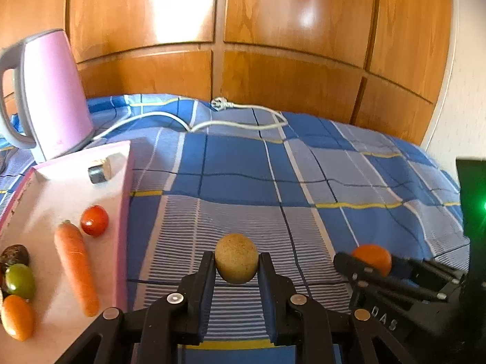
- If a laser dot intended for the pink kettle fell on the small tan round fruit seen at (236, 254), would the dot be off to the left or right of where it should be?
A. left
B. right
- B
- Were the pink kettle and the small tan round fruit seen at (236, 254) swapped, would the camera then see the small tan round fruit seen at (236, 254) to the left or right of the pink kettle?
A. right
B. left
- B
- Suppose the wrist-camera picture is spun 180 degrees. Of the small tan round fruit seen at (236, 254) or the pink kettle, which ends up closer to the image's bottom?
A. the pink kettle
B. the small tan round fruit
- A
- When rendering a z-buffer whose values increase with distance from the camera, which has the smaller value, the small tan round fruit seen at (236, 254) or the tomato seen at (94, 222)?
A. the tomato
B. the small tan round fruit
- B
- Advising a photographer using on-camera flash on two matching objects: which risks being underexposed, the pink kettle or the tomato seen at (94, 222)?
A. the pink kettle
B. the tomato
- A
